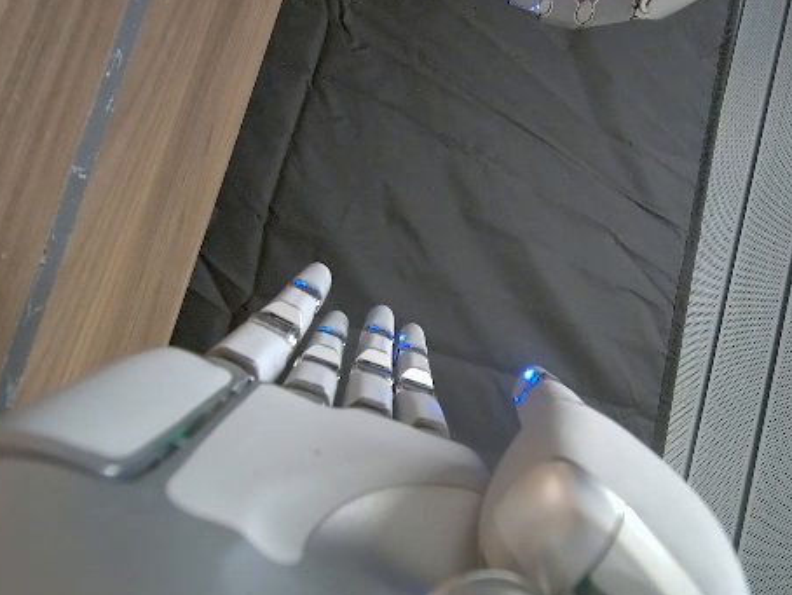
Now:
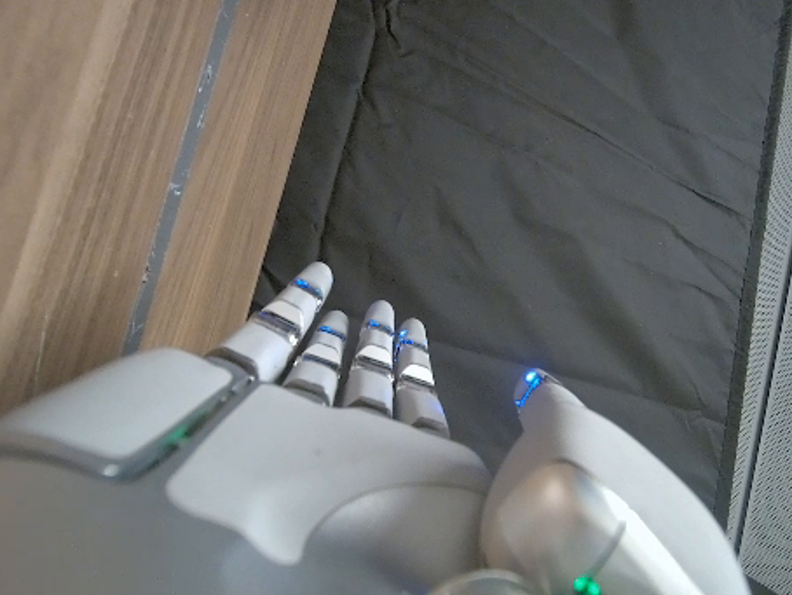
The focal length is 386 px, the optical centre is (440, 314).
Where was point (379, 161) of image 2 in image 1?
[327, 154]
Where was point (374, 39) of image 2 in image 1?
[326, 30]
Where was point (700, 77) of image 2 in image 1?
[645, 94]
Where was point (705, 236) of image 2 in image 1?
[644, 244]
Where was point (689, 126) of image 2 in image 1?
[633, 139]
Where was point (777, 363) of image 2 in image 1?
[713, 367]
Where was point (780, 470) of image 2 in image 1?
[712, 465]
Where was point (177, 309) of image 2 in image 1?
[87, 294]
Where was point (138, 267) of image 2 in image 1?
[34, 249]
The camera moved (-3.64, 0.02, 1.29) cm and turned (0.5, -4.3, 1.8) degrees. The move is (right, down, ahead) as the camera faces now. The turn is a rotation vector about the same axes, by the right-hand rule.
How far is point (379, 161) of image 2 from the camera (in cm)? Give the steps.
In image 1: (327, 154)
Lens distortion: small, but non-square pixels can throw off triangulation
Depth by eye ≈ 52.9 cm
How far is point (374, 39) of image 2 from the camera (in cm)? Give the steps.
In image 1: (326, 30)
Lens distortion: small, but non-square pixels can throw off triangulation
Depth by eye ≈ 53.8 cm
